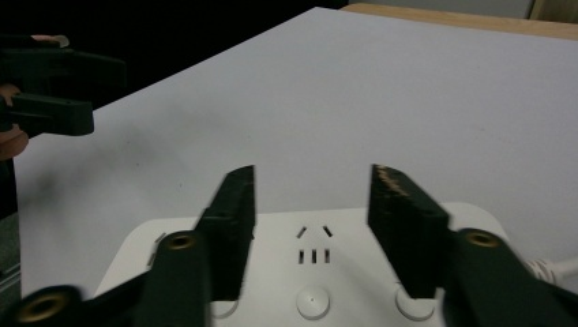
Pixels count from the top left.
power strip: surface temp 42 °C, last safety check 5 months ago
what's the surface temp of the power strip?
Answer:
The power strip's surface temp is 42 °C.
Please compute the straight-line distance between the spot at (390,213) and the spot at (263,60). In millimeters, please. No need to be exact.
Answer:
367 millimeters.
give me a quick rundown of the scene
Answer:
Two dark gripper fingers reach in from the bottom, over a white power strip with round buttons and a white cord at the right. It lies on a pale flat surface, with a wood-coloured edge at the top right. Another dark gripper-like tool, with what look like fingertips around it, pokes in from the left.
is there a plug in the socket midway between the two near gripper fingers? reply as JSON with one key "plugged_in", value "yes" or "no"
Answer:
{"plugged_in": "no"}
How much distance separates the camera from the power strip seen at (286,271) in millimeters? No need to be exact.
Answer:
139 millimeters.
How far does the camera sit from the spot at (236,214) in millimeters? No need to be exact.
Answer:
75 millimeters.
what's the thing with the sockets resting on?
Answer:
a pale, flat surface
